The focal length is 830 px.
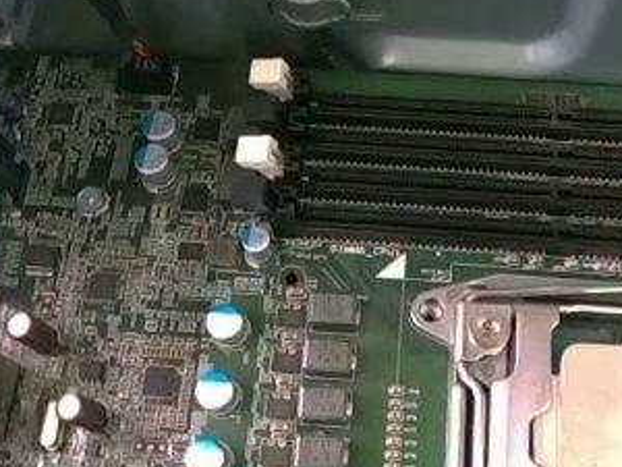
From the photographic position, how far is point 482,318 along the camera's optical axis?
6.92 inches

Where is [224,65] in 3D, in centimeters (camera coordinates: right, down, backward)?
(-2.2, -4.3, -21.3)

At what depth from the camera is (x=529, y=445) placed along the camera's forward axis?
166mm

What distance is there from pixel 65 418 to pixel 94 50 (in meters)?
0.095

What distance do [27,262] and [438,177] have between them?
0.098 meters

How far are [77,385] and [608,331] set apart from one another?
0.117 meters

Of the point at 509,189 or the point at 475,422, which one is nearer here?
the point at 475,422

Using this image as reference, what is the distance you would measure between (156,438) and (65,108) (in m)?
0.087

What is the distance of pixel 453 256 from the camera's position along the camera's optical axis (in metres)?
0.189

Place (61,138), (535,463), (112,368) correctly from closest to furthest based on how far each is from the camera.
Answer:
(535,463) → (112,368) → (61,138)

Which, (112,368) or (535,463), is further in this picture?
(112,368)

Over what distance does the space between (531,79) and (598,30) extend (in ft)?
0.077

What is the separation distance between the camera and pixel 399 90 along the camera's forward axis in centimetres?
20.6

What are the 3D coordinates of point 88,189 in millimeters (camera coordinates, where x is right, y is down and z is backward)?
(-52, -10, -200)

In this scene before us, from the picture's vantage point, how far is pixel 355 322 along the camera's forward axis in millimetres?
182

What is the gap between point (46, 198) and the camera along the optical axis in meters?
0.203

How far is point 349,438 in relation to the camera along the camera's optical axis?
175 mm

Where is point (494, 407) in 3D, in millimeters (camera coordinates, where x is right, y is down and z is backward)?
(39, 37, -170)

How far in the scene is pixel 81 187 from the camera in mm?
203

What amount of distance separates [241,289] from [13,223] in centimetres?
5.8

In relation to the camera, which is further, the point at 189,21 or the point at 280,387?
the point at 189,21

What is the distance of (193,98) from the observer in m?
0.210

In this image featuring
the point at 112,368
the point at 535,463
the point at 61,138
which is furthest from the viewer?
the point at 61,138
